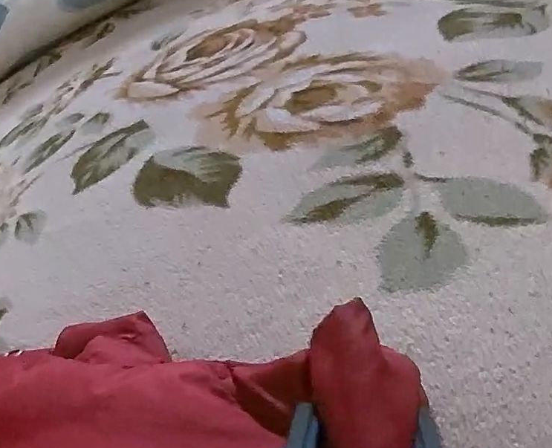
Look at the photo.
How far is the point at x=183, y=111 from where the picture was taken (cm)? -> 34.8 cm
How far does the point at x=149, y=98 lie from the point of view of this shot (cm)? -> 38.6 cm
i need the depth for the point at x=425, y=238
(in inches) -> 8.1 in
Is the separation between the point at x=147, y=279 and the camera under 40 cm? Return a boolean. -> True
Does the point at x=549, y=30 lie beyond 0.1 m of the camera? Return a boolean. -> True
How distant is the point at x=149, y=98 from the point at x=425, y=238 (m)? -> 0.283 m
